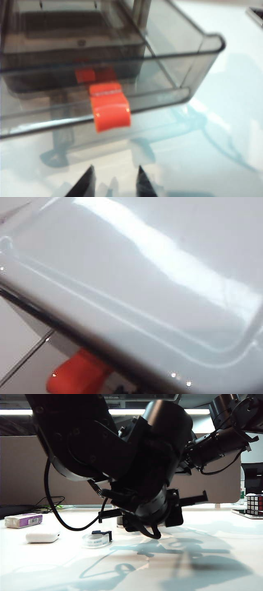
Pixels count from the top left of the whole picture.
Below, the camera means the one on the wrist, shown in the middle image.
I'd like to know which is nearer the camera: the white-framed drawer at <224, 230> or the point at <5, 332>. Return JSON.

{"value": "white-framed drawer at <224, 230>"}

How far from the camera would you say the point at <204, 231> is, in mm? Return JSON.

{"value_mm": 119}

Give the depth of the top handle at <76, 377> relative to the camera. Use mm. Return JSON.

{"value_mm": 126}

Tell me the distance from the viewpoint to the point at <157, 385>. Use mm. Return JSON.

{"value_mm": 94}

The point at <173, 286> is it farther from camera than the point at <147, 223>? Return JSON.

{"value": false}

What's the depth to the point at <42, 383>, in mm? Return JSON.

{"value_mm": 305}

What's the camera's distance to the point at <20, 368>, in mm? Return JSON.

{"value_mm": 323}

